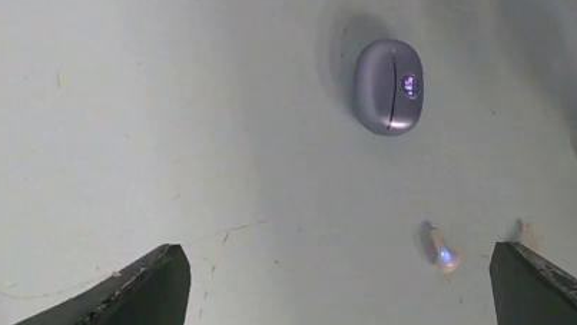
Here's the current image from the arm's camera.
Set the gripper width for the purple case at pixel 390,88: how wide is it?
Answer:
4.5 cm
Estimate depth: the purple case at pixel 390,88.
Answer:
39.6 cm
